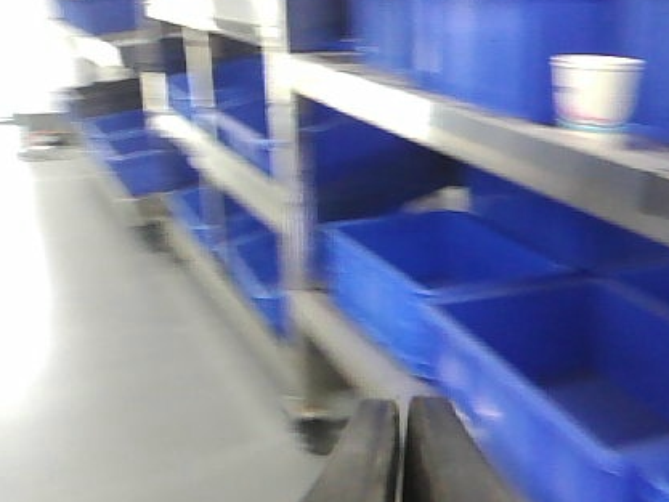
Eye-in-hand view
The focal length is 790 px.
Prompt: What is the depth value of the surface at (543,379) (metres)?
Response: 1.36 metres

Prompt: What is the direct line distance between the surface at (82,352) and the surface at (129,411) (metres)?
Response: 0.45 metres

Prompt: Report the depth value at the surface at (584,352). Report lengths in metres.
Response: 1.37 metres

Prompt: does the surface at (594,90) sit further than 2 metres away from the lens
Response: no

